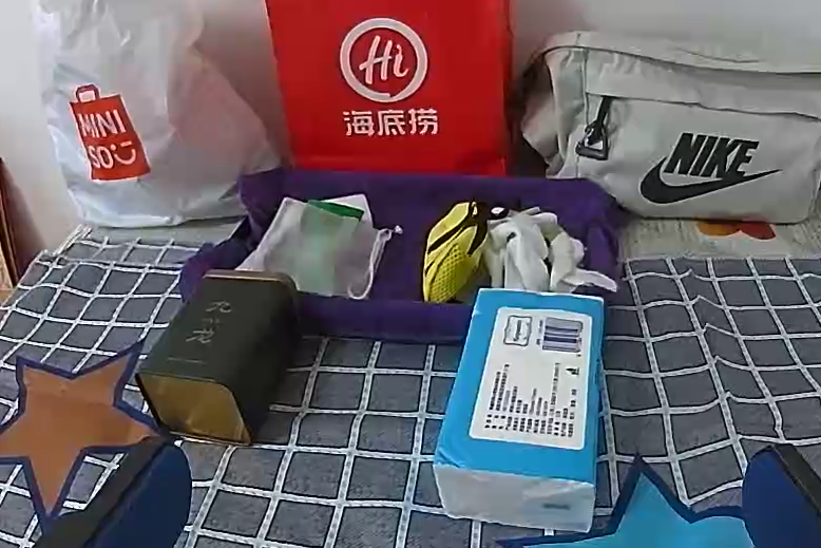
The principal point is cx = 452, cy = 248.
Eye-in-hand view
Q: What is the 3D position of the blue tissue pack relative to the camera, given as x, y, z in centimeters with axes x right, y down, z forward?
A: [3.0, 9.3, 35.8]
